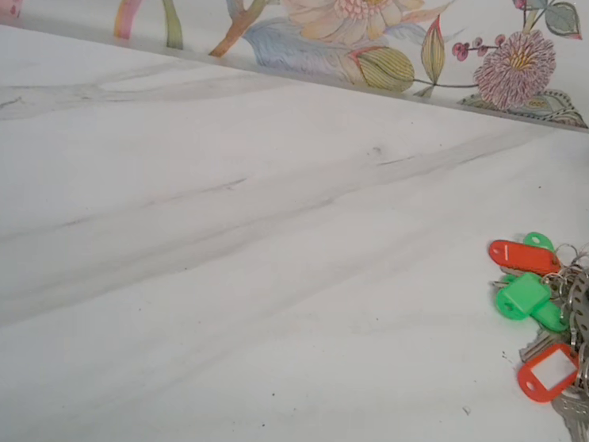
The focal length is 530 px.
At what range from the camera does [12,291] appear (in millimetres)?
245

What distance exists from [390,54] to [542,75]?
0.178m

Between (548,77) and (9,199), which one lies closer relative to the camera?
(9,199)

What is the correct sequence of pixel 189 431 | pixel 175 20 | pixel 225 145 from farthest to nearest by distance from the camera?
pixel 175 20
pixel 225 145
pixel 189 431

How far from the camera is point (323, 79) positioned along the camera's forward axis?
0.497 m

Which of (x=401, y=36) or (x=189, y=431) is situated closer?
(x=189, y=431)

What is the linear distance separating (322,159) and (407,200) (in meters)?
0.065

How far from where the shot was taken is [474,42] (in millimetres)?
499

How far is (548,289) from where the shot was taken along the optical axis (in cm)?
33.2

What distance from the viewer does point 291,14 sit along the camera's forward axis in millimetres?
454

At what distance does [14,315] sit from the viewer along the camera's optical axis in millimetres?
238

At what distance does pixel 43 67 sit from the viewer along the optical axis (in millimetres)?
360

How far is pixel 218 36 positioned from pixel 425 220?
0.228 m

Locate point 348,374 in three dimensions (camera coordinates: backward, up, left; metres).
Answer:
(-0.257, -0.070, -0.028)

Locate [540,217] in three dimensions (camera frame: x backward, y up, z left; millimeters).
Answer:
(-402, 3, -197)

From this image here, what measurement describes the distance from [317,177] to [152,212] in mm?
112

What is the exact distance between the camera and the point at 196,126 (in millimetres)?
361

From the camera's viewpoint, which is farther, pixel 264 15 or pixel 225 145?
pixel 264 15

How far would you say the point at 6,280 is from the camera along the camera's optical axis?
0.813 ft

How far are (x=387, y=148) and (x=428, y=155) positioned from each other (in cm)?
3.8

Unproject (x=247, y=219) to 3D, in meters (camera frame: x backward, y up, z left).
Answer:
(-0.313, 0.001, 0.024)

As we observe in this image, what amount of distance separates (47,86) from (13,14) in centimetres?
11.1

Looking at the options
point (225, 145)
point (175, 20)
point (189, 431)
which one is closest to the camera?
point (189, 431)
